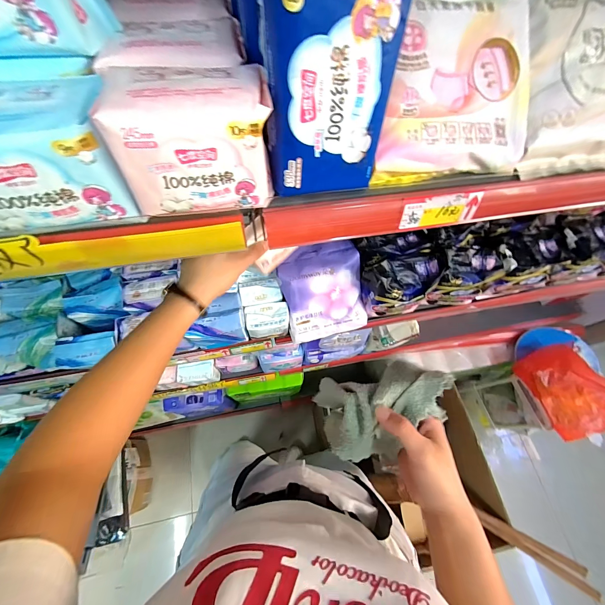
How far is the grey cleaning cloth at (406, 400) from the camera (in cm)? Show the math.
Edges: (318, 385), (453, 384)
Real span ≈ 16.5 cm
Span in the image = √((453 - 318)² + (385 - 384)²) = 135 px
Focal length ≈ 290 px
Distance = focal length × real span / span in the image = 290 × 16.5 / 135 = 35.4 cm
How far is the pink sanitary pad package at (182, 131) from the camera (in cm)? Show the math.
Edges: (91, 111), (272, 111)
Real span ≈ 13.7 cm
Span in the image = 272 - 91 = 181 px
Distance = focal length × real span / span in the image = 290 × 13.7 / 181 = 22.0 cm
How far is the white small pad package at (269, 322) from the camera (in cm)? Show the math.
Edges: (244, 320), (289, 320)
Real span ≈ 8.8 cm
Span in the image = 289 - 244 = 45 px
Distance = focal length × real span / span in the image = 290 × 8.8 / 45 = 56.7 cm
